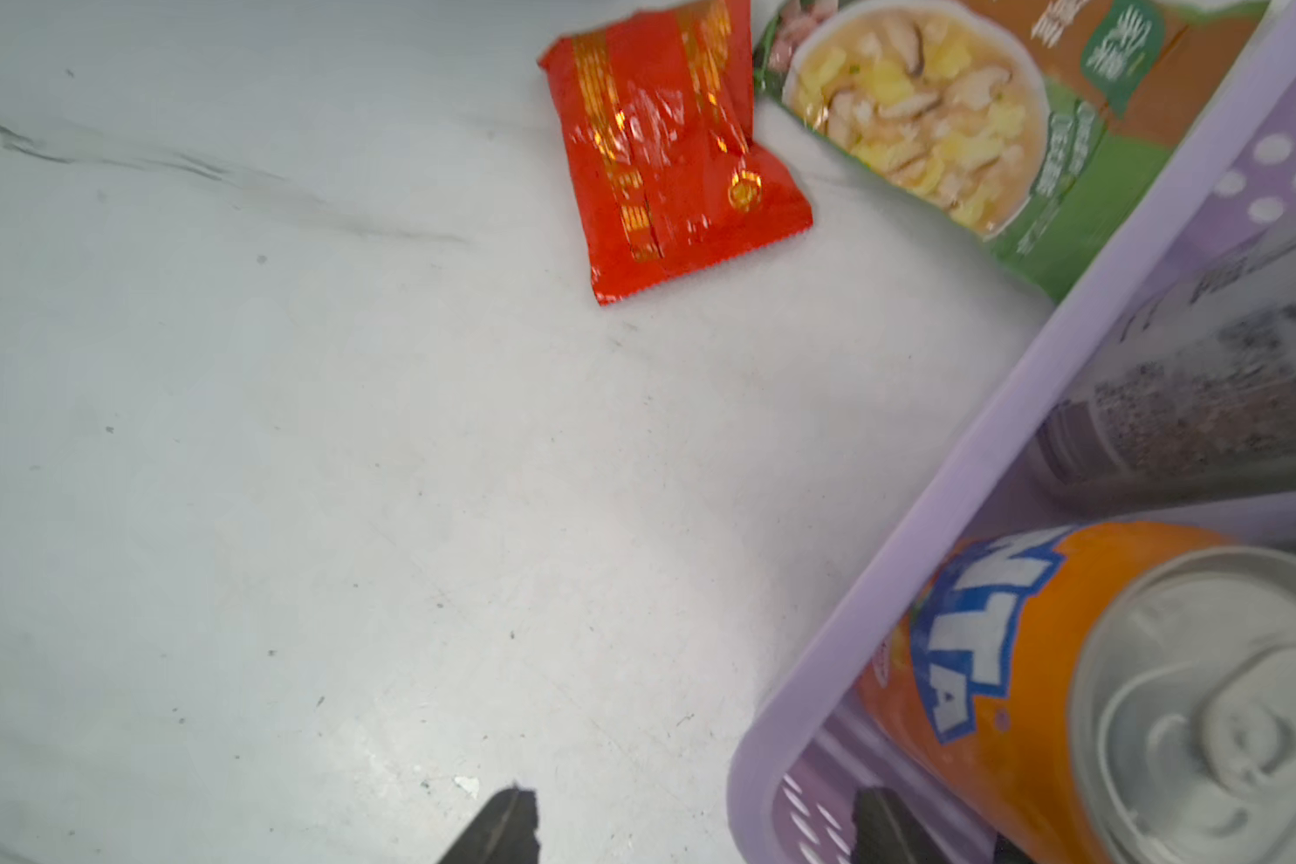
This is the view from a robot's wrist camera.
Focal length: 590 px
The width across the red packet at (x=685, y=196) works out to 6.7 centimeters.
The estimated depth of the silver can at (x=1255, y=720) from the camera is 8.6 centimeters.
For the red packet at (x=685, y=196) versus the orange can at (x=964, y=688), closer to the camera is the orange can.
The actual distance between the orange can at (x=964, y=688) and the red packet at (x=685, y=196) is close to 17.3 centimeters.
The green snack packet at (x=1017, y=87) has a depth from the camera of 20.4 centimeters.
